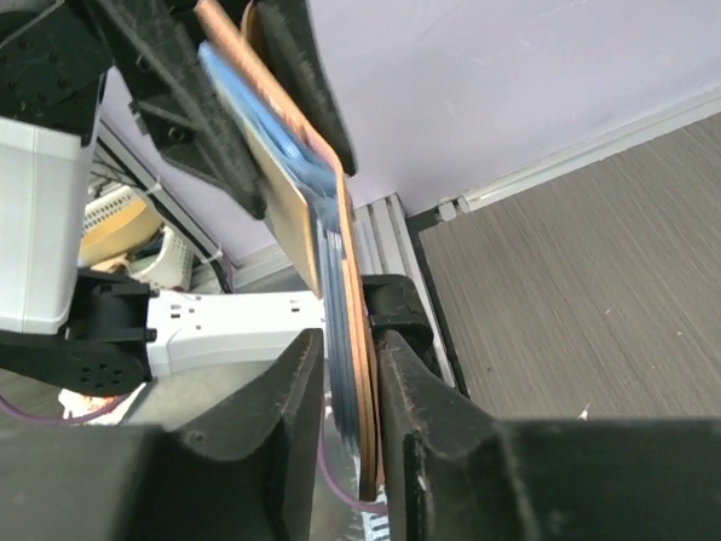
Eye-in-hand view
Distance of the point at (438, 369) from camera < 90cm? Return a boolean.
True

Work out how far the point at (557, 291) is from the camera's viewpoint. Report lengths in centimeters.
Approximately 59.7cm.

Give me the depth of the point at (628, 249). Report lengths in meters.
Approximately 0.592m.

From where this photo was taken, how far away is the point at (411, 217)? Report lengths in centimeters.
Approximately 78.2cm.

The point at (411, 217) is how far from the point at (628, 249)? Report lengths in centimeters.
Approximately 30.2cm.

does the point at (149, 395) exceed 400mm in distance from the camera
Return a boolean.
True

